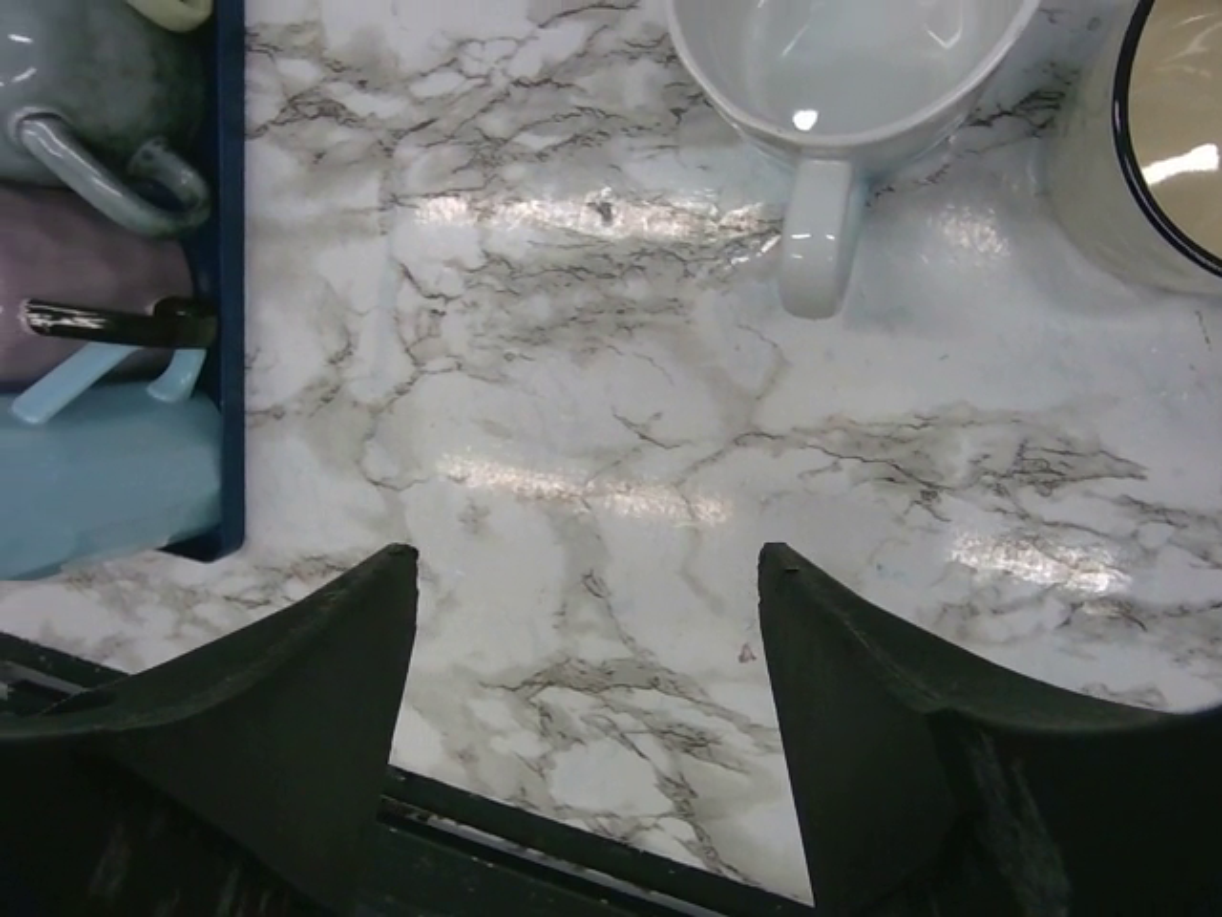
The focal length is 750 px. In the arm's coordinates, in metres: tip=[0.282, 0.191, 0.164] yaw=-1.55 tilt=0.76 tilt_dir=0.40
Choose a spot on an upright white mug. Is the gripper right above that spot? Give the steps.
Upright white mug: at (841, 77)
Where the gripper would land: (727, 448)
Offset right in the picture ≈ 0.037 m
Offset up in the picture ≈ 0.128 m
Picture right, in the arm's axes = (cos(yaw), sin(yaw)) = (cos(-1.55), sin(-1.55)) = (0.021, -1.000)
Picture up, in the arm's axes = (-sin(yaw), cos(yaw)) = (1.000, 0.021)
Move = offset right · picture right + offset up · picture up = 0.037 · (0.021, -1.000) + 0.128 · (1.000, 0.021) = (0.129, -0.034) m
Goal = tip + move = (0.282, 0.191) + (0.129, -0.034) = (0.411, 0.157) m
Distance to move = √(0.129² + (-0.034)²) = 0.133 m
Lined up (within 0.02 m)? 0.133 ≥ 0.02, so no
